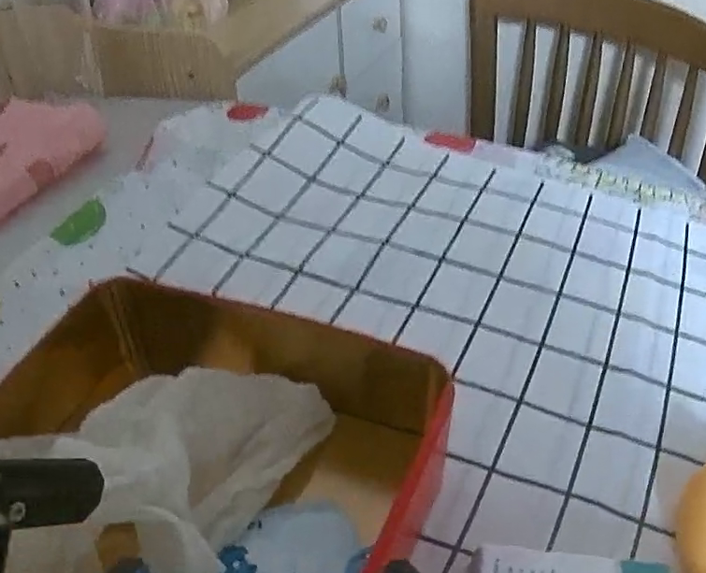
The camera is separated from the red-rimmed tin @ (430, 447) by 25 cm.
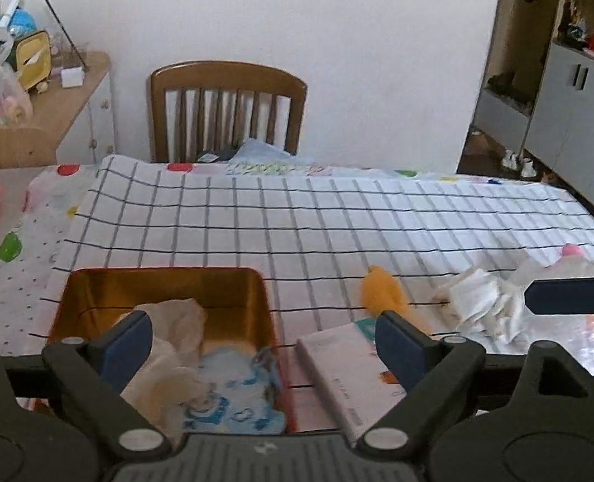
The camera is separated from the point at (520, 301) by 42 cm.
